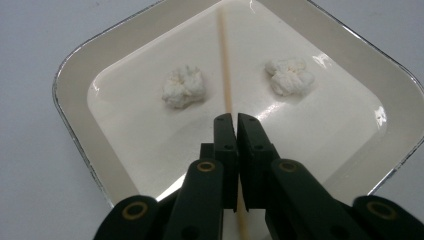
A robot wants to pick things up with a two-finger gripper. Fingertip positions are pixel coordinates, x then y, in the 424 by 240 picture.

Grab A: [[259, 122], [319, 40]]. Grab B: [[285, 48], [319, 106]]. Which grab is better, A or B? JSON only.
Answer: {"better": "B", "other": "slips"}

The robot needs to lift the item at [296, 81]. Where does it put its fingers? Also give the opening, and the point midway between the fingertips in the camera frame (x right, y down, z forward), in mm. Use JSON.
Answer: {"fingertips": [[276, 48], [298, 113]], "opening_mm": 45, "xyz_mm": [43, -24, 126]}

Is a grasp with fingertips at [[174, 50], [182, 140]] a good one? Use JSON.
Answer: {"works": true}

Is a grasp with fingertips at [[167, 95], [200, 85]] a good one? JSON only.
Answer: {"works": false, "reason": "too_narrow"}

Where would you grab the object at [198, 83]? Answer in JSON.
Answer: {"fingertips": [[144, 103], [222, 78]]}

